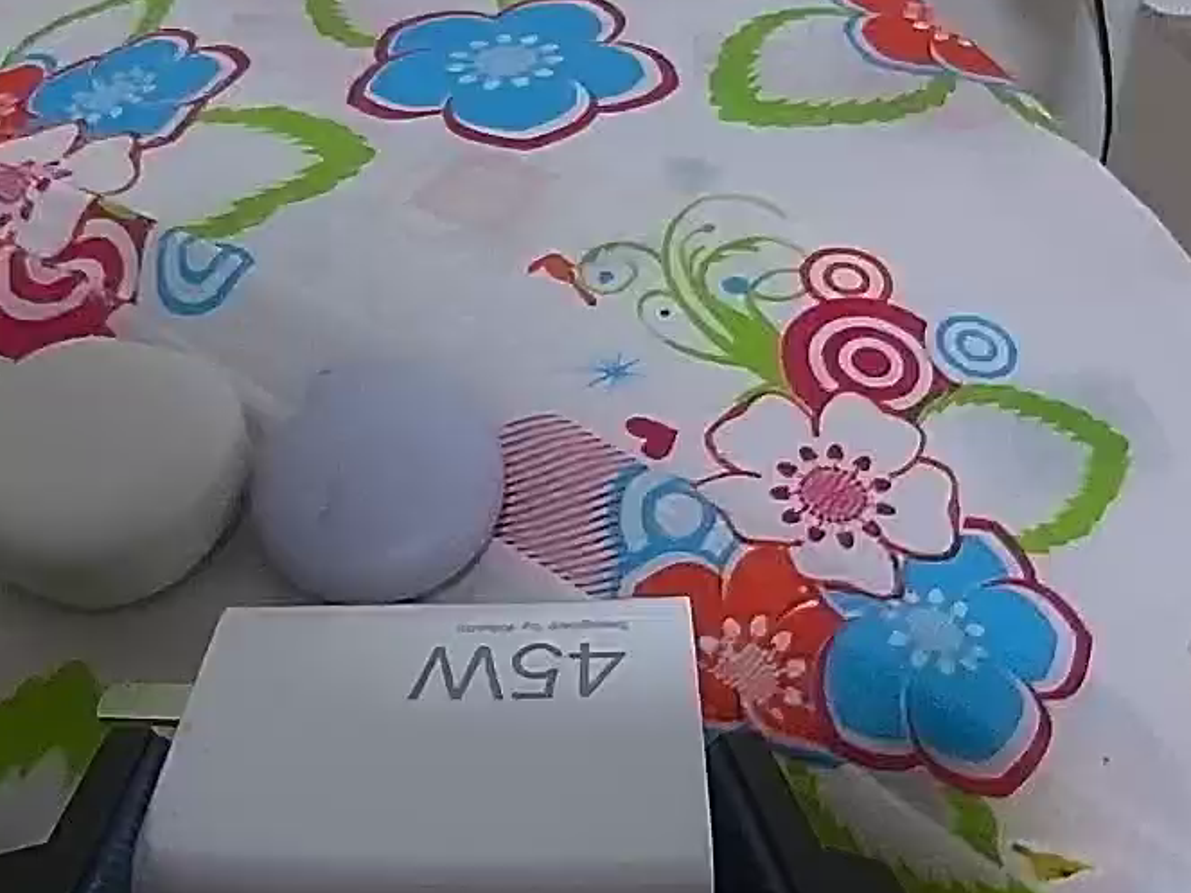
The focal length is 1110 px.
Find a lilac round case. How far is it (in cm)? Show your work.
Location: (379, 484)
Edge pixels: (252, 481), (503, 481)
Apparent size = 503 - 252 = 251 px
Physical size ≈ 3.8 cm
Depth = focal length * physical size / apparent size = 1110 * 3.8 / 251 = 16.8 cm
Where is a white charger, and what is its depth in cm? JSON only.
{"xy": [430, 825], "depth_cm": 10.0}
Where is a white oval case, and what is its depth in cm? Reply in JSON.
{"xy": [92, 469], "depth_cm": 16.5}
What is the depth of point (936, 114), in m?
0.232
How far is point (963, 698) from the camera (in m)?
0.134
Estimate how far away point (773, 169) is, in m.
0.222
